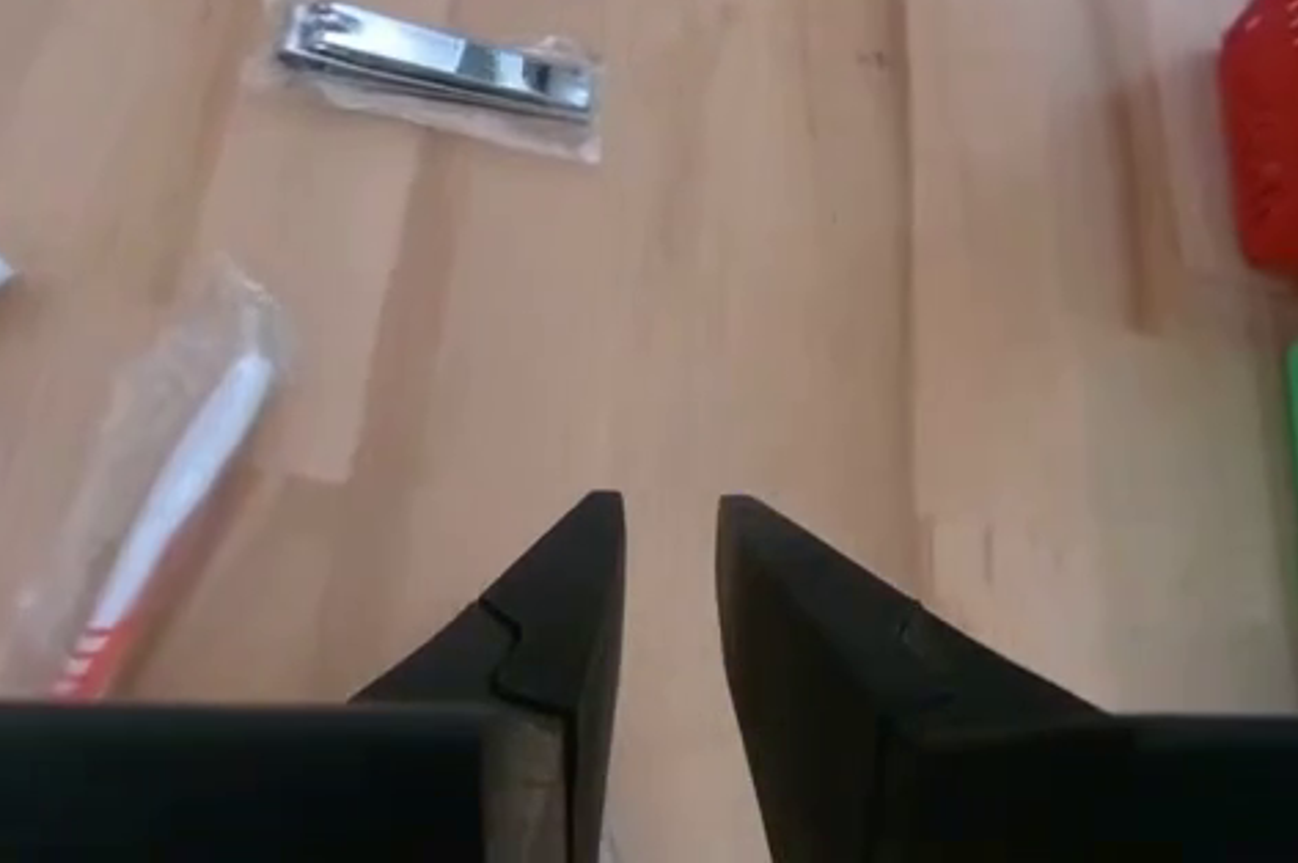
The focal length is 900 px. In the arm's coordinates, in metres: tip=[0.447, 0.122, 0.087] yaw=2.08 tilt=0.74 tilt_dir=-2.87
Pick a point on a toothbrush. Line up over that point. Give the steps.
Toothbrush: at (221, 421)
Going straight down, the gripper lands at: (560, 607)
Error right in the picture: about -0.075 m
Error up in the picture: about 0.035 m
Picture right, in the arm's axes = (cos(yaw), sin(yaw)) = (cos(2.08), sin(2.08)) = (-0.487, 0.873)
Picture up, in the arm's axes = (-sin(yaw), cos(yaw)) = (-0.873, -0.487)
Move = error right * picture right + error up * picture up = -0.075 * (-0.487, 0.873) + 0.035 * (-0.873, -0.487) = (0.006, -0.083) m
New position = tip + move = (0.447, 0.122) + (0.006, -0.083) = (0.453, 0.039) m
Length of the move = sqrt(0.006^2 + (-0.083)^2) = 0.083 m
Lined up before the move (within 0.02 m)? 0.083 >= 0.02, so no
